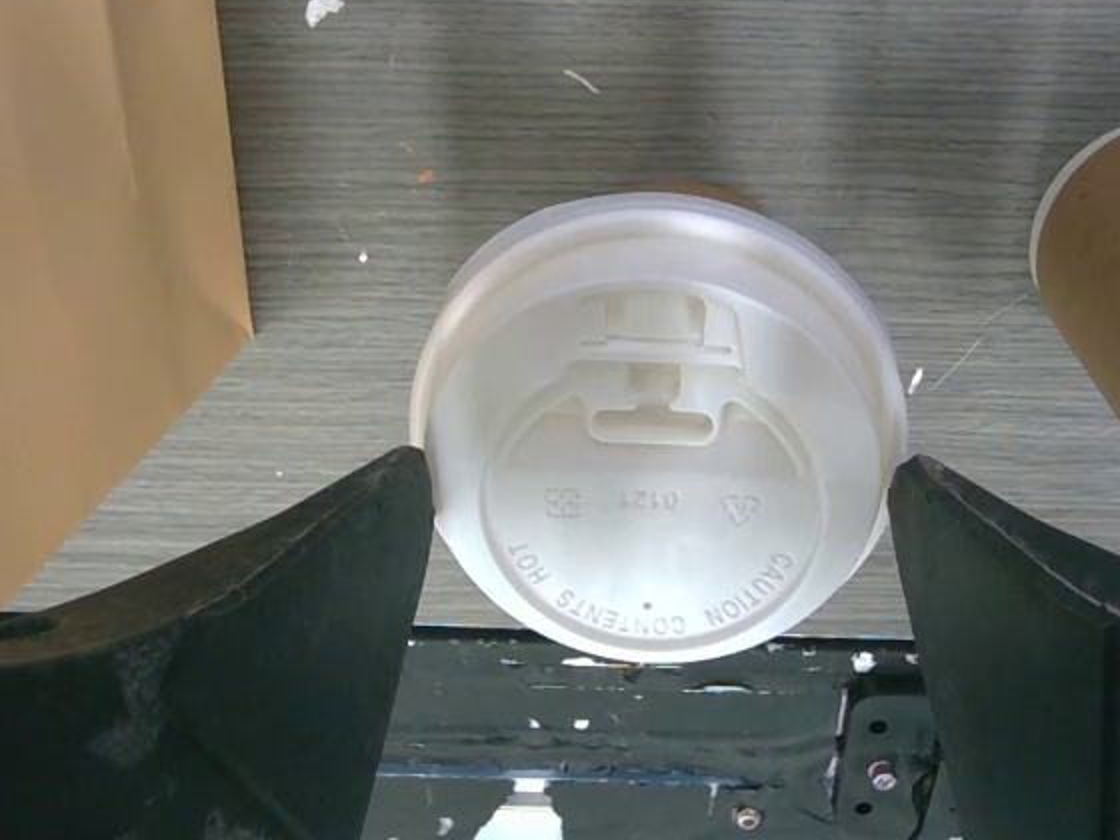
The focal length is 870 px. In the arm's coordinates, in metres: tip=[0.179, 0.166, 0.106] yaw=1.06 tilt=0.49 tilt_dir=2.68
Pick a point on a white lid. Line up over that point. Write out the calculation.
White lid: at (661, 401)
Spot straight below the gripper: (660, 475)
Error right in the picture ≈ 0.000 m
Error up in the picture ≈ 0.018 m
Picture right, in the arm's axes = (cos(yaw), sin(yaw)) = (cos(1.06), sin(1.06)) = (0.489, 0.872)
Picture up, in the arm's axes = (-sin(yaw), cos(yaw)) = (-0.872, 0.489)
Move = error right * picture right + error up * picture up = 0.000 * (0.489, 0.872) + 0.018 * (-0.872, 0.489) = (-0.016, 0.009) m
New position = tip + move = (0.179, 0.166) + (-0.016, 0.009) = (0.163, 0.175) m
Length of the move = sqrt((-0.016)^2 + 0.009^2) = 0.018 m
Lined up to begin with (within 0.02 m)? 0.018 < 0.02, so yes
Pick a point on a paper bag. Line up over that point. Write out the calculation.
Paper bag: at (43, 271)
Spot straight below the gripper: (660, 475)
Error right in the picture ≈ -0.106 m
Error up in the picture ≈ 0.035 m
Picture right, in the arm's axes = (cos(yaw), sin(yaw)) = (cos(1.06), sin(1.06)) = (0.489, 0.872)
Picture up, in the arm's axes = (-sin(yaw), cos(yaw)) = (-0.872, 0.489)
Move = error right * picture right + error up * picture up = -0.106 * (0.489, 0.872) + 0.035 * (-0.872, 0.489) = (-0.082, -0.075) m
New position = tip + move = (0.179, 0.166) + (-0.082, -0.075) = (0.097, 0.091) m
Length of the move = sqrt((-0.082)^2 + (-0.075)^2) = 0.111 m
Lined up to begin with (within 0.02 m)? 0.111 >= 0.02, so no
